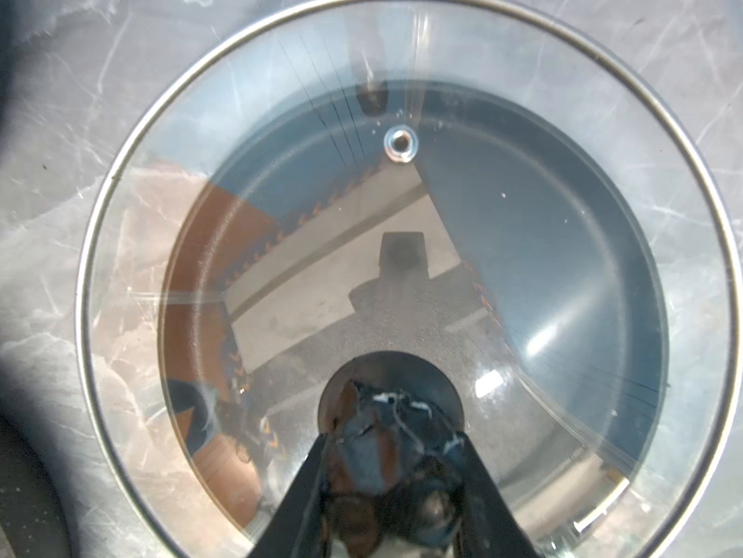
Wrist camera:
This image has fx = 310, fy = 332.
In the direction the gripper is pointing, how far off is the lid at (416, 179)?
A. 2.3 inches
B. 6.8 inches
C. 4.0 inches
C. 4.0 inches
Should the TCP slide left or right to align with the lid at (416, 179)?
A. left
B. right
B. right
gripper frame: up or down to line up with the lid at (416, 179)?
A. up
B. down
A. up
